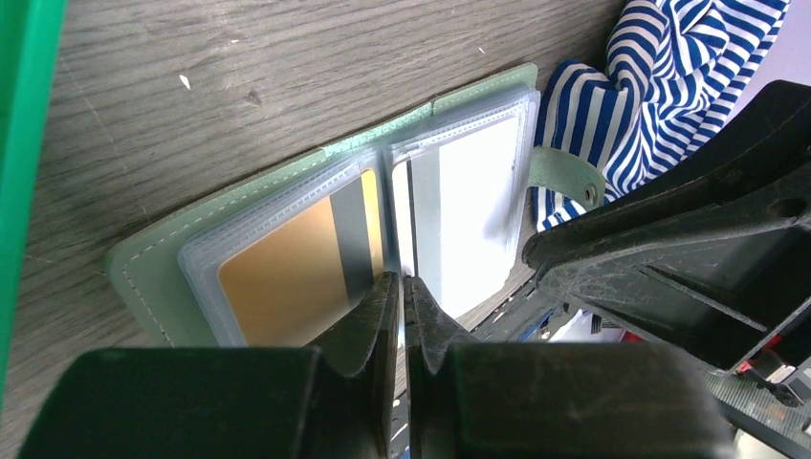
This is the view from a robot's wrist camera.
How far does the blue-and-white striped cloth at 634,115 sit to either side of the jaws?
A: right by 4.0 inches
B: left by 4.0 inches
A: right by 4.0 inches
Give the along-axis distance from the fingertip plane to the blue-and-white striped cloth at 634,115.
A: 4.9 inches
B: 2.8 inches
B: 2.8 inches
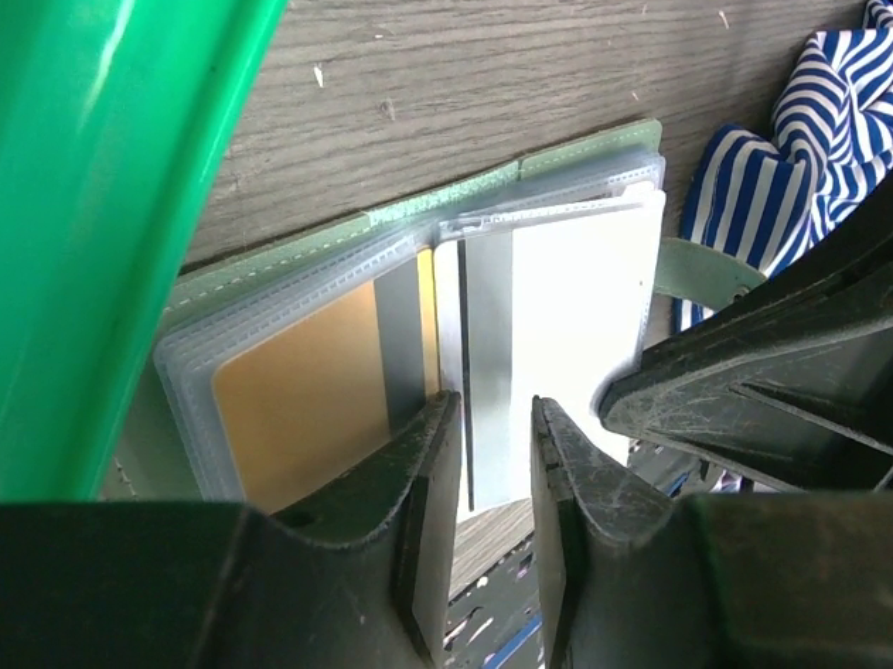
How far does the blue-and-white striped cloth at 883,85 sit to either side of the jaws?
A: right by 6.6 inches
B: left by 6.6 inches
A: right by 6.6 inches
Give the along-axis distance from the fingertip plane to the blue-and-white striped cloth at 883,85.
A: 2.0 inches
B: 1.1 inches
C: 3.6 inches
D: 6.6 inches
D: 6.6 inches
